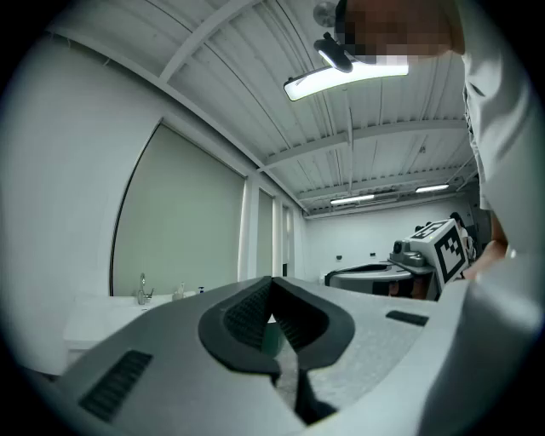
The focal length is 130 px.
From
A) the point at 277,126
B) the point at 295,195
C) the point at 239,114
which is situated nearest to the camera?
the point at 239,114

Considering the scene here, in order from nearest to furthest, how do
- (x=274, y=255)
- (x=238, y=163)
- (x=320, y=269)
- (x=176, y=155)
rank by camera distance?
(x=176, y=155) → (x=238, y=163) → (x=274, y=255) → (x=320, y=269)

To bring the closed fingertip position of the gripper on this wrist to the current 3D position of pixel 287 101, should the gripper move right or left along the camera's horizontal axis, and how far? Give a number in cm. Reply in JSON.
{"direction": "right", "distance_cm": 18.5}

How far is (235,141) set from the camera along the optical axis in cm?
163.2

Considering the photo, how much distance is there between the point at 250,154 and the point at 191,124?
96.5cm

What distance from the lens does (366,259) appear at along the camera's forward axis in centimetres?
349.2

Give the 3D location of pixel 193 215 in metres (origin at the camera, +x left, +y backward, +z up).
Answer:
(0.895, -1.347, 0.013)

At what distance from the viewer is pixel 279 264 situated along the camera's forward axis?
105.62 inches

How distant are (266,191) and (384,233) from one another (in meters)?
4.028

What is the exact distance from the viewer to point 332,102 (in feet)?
3.864

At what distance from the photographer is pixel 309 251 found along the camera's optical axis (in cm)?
437.7

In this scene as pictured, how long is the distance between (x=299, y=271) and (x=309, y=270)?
0.951m

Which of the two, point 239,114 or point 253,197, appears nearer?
point 239,114

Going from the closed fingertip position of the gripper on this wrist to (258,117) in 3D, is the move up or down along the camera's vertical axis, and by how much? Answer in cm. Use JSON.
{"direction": "up", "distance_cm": 136.1}

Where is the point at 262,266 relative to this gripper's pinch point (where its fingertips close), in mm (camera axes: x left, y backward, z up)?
(178, -2276, -937)

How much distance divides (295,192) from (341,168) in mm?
1451

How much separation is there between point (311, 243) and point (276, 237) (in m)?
2.092

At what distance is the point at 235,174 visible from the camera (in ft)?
6.815

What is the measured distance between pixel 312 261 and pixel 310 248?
486mm

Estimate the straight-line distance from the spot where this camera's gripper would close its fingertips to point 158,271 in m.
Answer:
1.401

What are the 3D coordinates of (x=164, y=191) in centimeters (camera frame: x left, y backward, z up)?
(107.7, -106.4, 25.3)

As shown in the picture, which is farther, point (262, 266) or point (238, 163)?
point (262, 266)

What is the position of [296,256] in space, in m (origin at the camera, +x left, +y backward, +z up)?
(-0.711, -3.468, -1.145)

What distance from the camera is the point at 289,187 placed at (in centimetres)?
324.2

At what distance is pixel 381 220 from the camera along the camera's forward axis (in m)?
3.508

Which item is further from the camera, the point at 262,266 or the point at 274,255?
the point at 274,255

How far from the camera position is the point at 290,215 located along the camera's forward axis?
3.753 m
